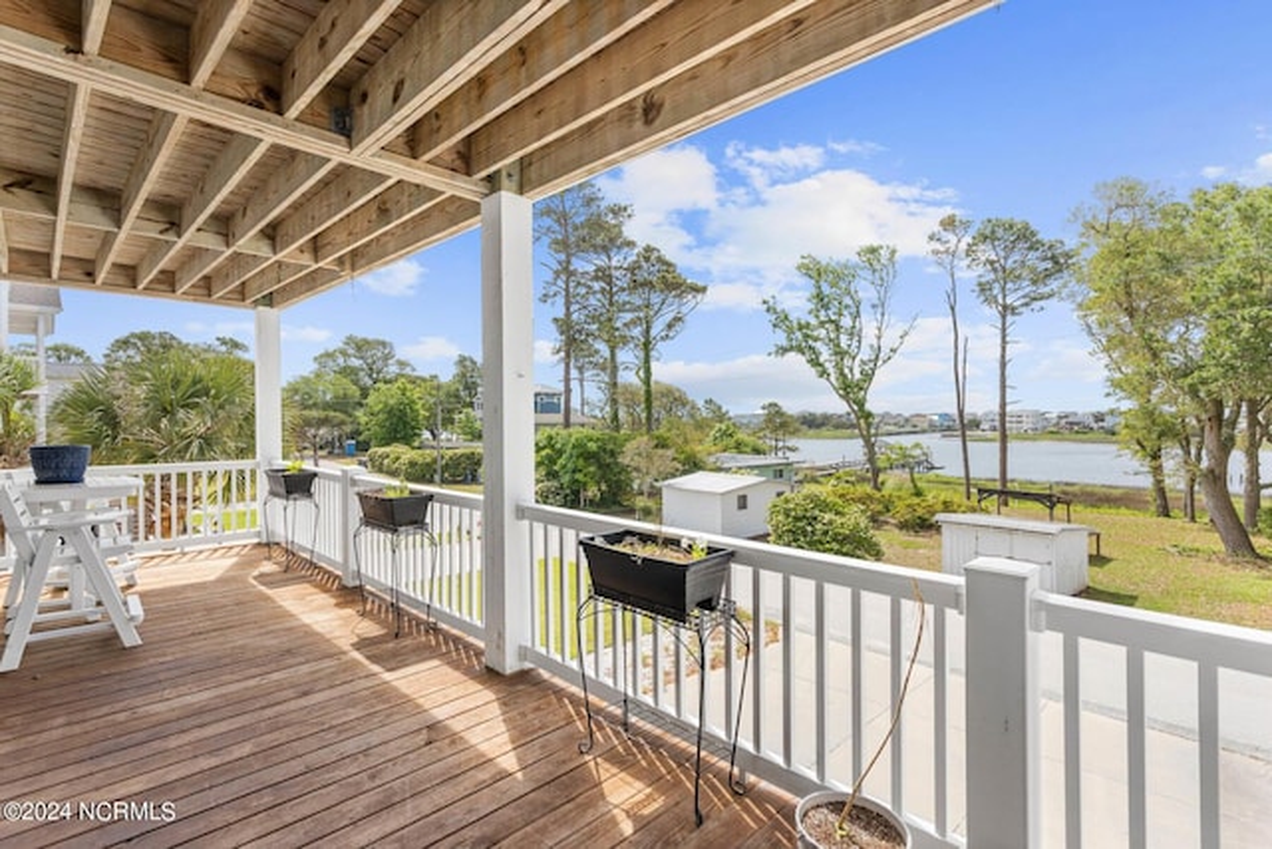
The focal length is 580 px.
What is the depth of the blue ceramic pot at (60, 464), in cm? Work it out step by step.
Edges: (30, 463), (90, 462)
Physical size ≈ 35.1 cm
Size in pixels = sqrt((90 - 30)^2 + (463 - 462)^2) = 60 px
Distance = focal length * physical size / size in pixels = 580 * 35.1 / 60 = 339.3 cm
